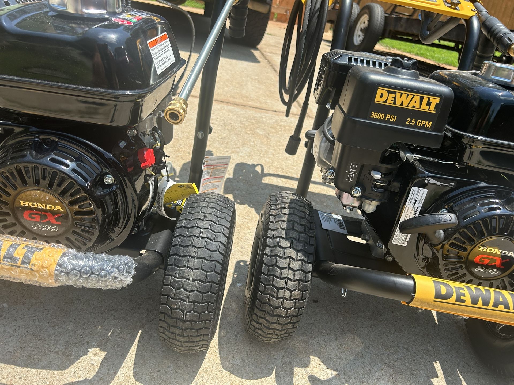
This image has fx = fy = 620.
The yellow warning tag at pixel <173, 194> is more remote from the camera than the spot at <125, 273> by 9.2 inches.
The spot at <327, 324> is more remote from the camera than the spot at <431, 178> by 8.6 inches.
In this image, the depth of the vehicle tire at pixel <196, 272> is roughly 36.7 inches.
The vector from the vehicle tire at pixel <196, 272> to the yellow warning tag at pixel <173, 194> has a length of 8.5 inches.
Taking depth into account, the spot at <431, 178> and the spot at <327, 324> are 14.4 inches apart.
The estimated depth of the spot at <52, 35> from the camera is 32.6 inches.
